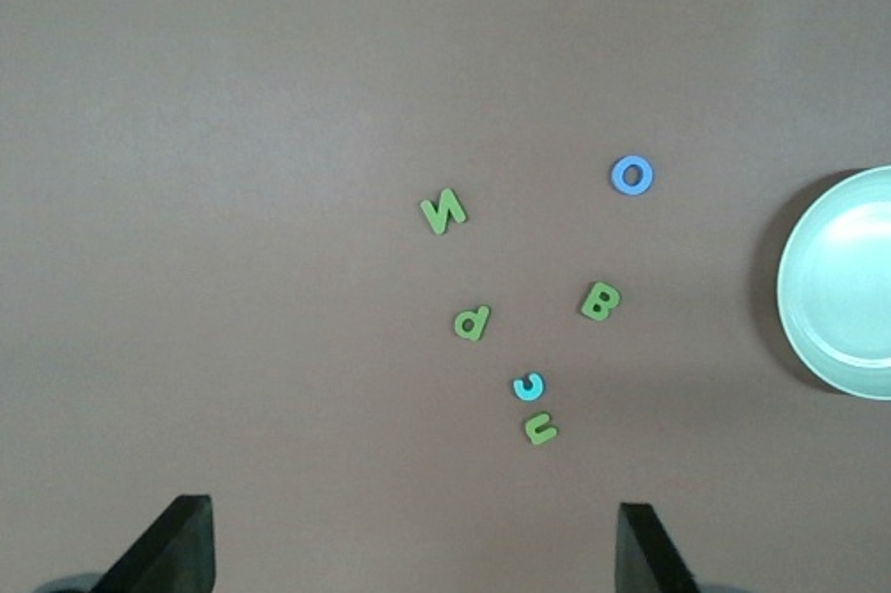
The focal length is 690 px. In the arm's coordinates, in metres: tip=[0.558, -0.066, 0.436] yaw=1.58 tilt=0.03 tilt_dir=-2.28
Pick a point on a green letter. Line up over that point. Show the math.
Green letter: pixel (447, 207)
Where the gripper would land: (458, 312)
Offset right in the image ≈ -0.008 m
Offset up in the image ≈ 0.091 m
Image right, in the arm's axes = (cos(yaw), sin(yaw)) = (cos(1.58), sin(1.58)) = (-0.009, 1.000)
Image up, in the arm's axes = (-sin(yaw), cos(yaw)) = (-1.000, -0.009)
Move = offset right * image right + offset up * image up = -0.008 * (-0.009, 1.000) + 0.091 * (-1.000, -0.009) = (-0.091, -0.009) m
Goal = tip + move = (0.558, -0.066) + (-0.091, -0.009) = (0.467, -0.075) m
Distance to move = sqrt((-0.091)^2 + (-0.009)^2) = 0.091 m
Lined up already (within 0.02 m)? 0.091 >= 0.02, so no
